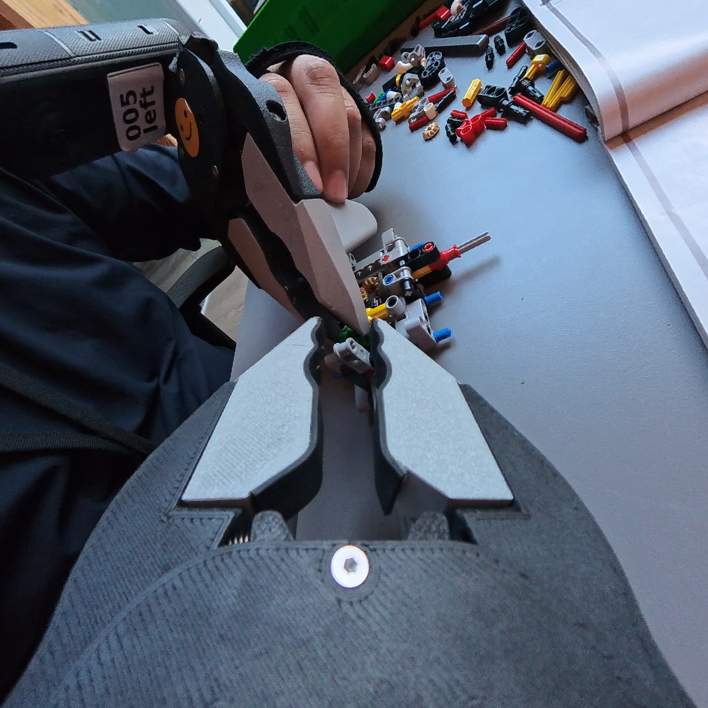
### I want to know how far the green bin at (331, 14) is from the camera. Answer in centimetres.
34 cm.

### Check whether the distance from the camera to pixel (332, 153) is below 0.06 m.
No.

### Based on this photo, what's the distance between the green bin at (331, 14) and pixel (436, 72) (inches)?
7 in.

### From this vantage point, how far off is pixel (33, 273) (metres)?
0.25 m.

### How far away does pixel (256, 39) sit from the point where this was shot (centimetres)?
36 cm.

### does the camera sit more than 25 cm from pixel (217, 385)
Yes.

